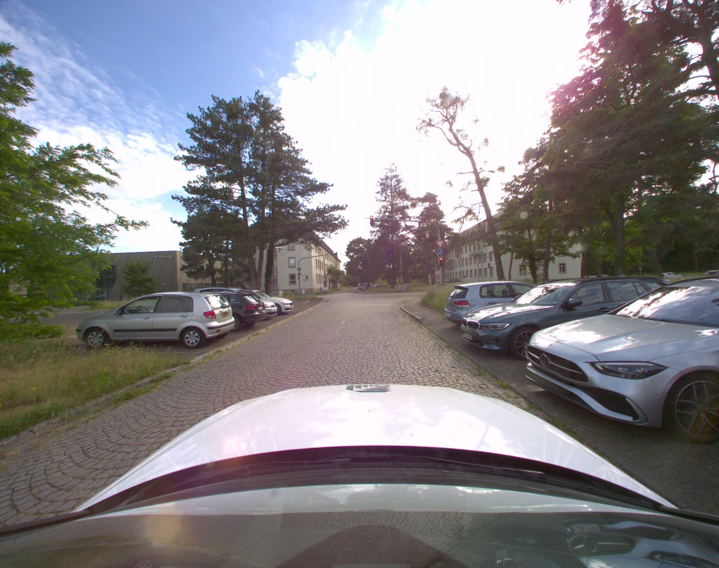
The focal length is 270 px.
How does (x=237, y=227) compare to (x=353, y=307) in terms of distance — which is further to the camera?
(x=237, y=227)

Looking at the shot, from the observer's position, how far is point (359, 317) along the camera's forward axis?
1231cm

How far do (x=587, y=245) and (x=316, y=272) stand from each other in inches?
1921

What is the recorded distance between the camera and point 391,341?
7.06m

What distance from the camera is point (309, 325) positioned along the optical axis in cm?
1074

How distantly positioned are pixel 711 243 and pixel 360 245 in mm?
57960

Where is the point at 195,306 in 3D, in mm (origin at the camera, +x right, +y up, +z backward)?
(-4571, -633, -7287)

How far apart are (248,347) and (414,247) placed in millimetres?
40149

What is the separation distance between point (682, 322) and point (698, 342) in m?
0.66

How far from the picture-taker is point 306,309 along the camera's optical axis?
18.8m

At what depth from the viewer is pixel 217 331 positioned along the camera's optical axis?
295 inches

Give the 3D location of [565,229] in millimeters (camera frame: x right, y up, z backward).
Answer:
(6890, 1797, -9213)

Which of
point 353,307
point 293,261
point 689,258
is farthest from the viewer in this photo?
point 689,258

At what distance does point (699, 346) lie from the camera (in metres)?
2.59

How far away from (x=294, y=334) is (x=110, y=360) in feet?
14.8

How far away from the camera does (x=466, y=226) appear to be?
28.5 m

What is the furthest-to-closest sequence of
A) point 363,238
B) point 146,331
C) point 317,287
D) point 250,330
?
point 317,287
point 363,238
point 250,330
point 146,331

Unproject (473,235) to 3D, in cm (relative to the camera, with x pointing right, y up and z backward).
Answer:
(1029, 438, -2542)

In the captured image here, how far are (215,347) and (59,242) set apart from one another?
4.23m

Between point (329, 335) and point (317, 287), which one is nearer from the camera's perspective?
point (329, 335)

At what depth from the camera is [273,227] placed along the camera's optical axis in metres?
24.9

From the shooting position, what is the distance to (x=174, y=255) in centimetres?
5656
